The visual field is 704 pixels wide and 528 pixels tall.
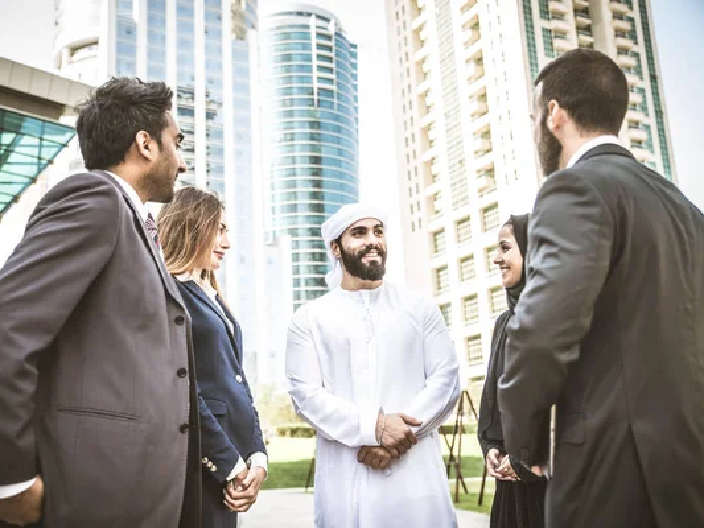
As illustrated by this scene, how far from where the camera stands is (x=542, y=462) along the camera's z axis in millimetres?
1431

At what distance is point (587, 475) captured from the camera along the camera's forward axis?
1297mm

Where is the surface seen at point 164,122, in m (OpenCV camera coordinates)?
(-0.53, -0.40, 1.72)

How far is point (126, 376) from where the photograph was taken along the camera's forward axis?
1392 millimetres

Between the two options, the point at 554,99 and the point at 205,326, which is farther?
the point at 205,326

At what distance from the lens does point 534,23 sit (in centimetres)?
3216

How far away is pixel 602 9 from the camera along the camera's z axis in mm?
36210

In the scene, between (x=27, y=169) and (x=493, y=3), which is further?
(x=493, y=3)

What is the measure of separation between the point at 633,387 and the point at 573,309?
20cm

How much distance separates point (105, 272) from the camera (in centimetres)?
144

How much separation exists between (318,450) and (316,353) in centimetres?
43

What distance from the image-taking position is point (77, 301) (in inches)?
52.6

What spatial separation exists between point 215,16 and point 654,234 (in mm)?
78464

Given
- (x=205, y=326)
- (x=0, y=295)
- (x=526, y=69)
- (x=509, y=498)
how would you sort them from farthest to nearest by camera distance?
(x=526, y=69) → (x=509, y=498) → (x=205, y=326) → (x=0, y=295)

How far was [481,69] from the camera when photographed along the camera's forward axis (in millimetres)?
34887

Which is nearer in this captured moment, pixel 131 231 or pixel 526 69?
pixel 131 231

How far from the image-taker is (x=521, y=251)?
9.20ft

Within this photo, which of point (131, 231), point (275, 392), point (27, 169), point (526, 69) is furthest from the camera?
point (275, 392)

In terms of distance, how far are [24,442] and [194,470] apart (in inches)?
20.1

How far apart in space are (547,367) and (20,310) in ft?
3.61

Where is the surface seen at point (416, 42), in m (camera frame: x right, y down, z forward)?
(4.30, -14.72, 40.76)

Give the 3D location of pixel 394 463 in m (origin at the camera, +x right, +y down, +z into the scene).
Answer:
(0.17, 0.83, 2.53)

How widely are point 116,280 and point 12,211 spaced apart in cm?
1000
